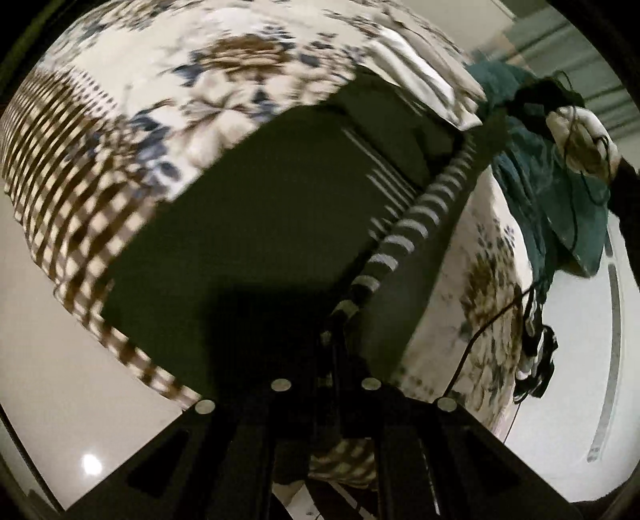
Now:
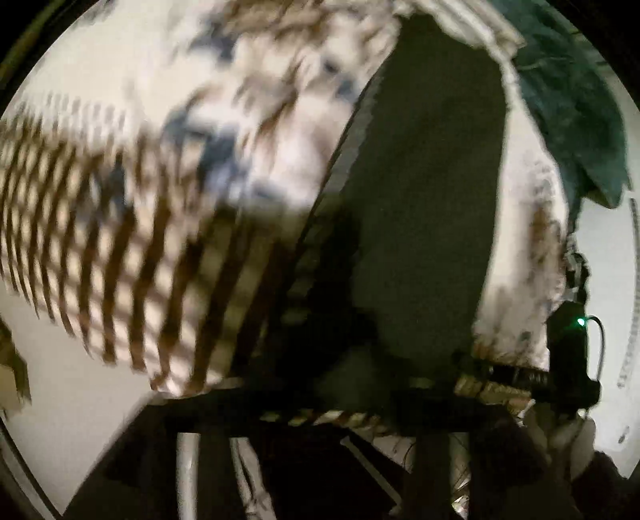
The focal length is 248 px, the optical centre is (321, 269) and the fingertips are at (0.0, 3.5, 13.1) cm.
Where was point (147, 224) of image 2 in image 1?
[97, 168]
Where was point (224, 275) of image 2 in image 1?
[121, 214]
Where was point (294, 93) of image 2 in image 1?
[221, 109]
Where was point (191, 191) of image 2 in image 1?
[128, 156]
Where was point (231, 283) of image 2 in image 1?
[122, 220]
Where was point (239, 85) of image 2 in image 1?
[190, 99]
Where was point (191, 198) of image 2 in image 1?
[126, 160]
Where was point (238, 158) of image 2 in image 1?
[163, 144]
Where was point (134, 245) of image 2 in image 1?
[85, 179]
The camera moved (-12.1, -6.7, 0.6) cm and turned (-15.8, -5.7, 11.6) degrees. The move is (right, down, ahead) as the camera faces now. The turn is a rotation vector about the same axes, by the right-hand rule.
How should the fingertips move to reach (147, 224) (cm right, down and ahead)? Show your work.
Match in image 1: (97, 168)
Lens distortion: too large to triangulate
Depth ≈ 15.6 cm
Right of the camera ≈ -13.6 cm
Down from the camera ≈ -3.6 cm
From the fingertips = (right, down, depth) - fingertips = (-13.6, -3.6, 15.6) - (0.0, 3.5, 13.1) = (-13.6, -7.1, 2.5) cm
Between the fingers? no
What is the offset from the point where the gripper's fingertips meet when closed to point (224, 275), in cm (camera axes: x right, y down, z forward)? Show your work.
Match in image 1: (121, 214)
Lens distortion: too large to triangulate
Depth ≈ 18.3 cm
Right of the camera ≈ -7.5 cm
Down from the camera ≈ 0.5 cm
From the fingertips = (right, down, depth) - fingertips = (-7.5, 0.5, 18.3) - (0.0, 3.5, 13.1) = (-7.5, -3.0, 5.2) cm
Between the fingers? no
